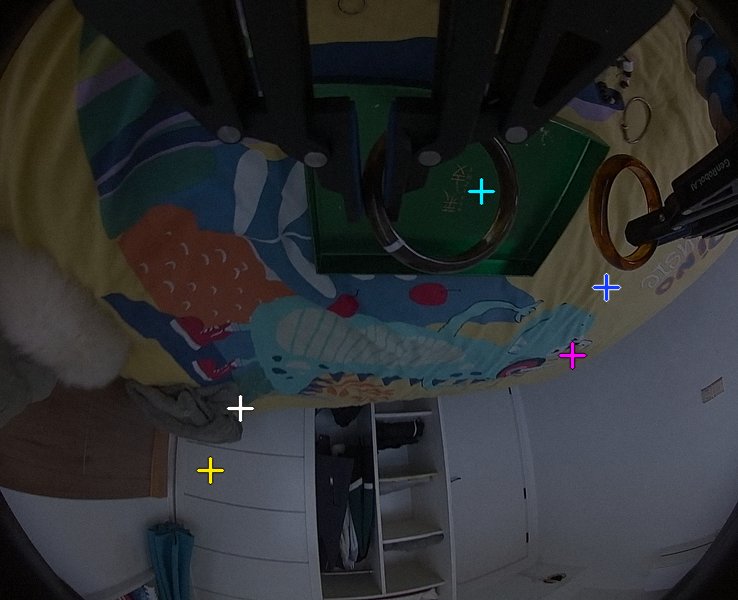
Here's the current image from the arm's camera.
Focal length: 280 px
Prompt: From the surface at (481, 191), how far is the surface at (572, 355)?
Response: 907 mm

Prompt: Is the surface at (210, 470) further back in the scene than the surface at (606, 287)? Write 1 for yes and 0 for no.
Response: 1

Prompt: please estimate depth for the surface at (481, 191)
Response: 286 mm

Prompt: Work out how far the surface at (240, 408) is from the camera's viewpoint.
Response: 867 mm

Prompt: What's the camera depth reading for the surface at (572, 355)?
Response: 844 mm

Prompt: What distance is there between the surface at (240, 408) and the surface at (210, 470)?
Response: 594 mm

